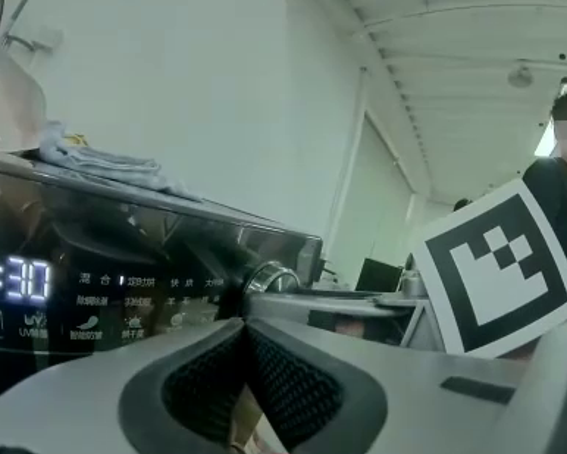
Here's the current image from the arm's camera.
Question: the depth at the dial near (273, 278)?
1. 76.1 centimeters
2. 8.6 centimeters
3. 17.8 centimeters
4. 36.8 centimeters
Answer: 3. 17.8 centimeters

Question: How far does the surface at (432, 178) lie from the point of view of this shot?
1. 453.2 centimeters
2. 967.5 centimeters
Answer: 1. 453.2 centimeters

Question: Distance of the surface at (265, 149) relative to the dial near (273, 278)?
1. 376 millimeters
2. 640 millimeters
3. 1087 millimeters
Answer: 3. 1087 millimeters

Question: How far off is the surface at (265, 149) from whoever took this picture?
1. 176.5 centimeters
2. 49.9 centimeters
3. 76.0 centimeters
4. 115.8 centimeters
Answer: 4. 115.8 centimeters

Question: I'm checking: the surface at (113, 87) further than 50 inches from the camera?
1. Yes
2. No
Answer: 2. No

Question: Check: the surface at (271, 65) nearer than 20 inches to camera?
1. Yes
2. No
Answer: 2. No

